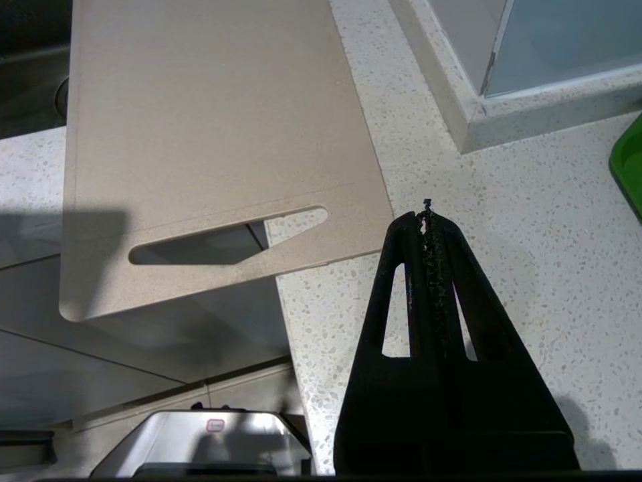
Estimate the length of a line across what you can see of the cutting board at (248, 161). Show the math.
Actual size ~ 24.1 cm
Edges: (65, 161), (377, 161)
Size in the image = 377 - 65 = 312 px
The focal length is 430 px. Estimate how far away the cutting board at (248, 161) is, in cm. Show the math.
Depth = focal length * actual size / size in the image = 430 * 24.1 / 312 = 33.2 cm
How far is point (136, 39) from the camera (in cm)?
36.4
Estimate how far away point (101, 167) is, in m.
0.33
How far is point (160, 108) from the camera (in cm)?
34.4
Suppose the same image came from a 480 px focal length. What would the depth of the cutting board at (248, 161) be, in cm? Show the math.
Depth = focal length * actual size / size in the image = 480 * 24.1 / 312 = 37.1 cm
